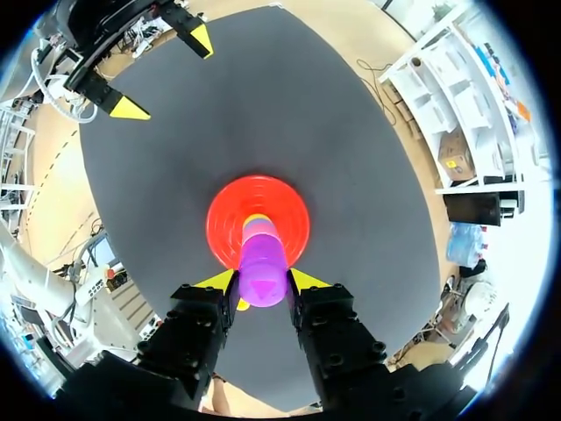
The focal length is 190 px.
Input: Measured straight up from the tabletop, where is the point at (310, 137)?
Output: 0.0in
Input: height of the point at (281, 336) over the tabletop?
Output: 0.0in
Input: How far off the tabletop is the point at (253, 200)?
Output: 0.9in
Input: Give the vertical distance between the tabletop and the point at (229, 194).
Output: 0.8in
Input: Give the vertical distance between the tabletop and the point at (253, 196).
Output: 0.9in
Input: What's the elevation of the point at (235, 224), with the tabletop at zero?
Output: 0.9in
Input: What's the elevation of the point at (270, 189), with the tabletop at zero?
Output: 0.9in
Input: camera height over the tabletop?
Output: 12.3in
